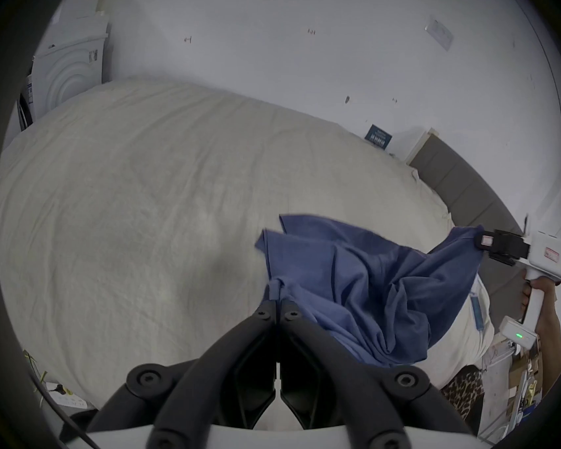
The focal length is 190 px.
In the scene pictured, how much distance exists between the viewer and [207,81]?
816 millimetres

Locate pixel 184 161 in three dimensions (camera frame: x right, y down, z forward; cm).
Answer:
(-19.6, -12.8, 33.4)

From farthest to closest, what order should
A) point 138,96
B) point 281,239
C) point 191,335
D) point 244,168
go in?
1. point 138,96
2. point 244,168
3. point 281,239
4. point 191,335

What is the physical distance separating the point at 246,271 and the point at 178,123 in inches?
17.75

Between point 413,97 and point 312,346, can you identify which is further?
point 413,97

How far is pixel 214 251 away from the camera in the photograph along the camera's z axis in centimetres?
25.0

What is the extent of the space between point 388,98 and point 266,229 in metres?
1.157

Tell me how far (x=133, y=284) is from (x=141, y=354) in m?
0.087

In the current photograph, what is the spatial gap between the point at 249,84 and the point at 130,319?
3.706 ft

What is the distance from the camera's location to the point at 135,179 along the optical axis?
265 mm

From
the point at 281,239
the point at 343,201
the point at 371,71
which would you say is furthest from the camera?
the point at 371,71

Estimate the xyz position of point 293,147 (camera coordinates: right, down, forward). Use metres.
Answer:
(0.039, -0.233, 0.531)

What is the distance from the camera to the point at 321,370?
0.053 metres

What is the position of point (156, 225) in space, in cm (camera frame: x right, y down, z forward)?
(-18.2, 0.3, 23.6)

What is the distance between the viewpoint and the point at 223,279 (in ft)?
0.757

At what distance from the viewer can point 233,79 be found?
81.8 cm

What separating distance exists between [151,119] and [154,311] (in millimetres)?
508

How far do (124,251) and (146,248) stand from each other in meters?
0.034

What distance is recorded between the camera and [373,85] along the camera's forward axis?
0.797m

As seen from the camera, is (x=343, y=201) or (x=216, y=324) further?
(x=343, y=201)

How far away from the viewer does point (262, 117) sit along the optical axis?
2.066 feet

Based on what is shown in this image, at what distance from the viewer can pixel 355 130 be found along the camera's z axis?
1024mm
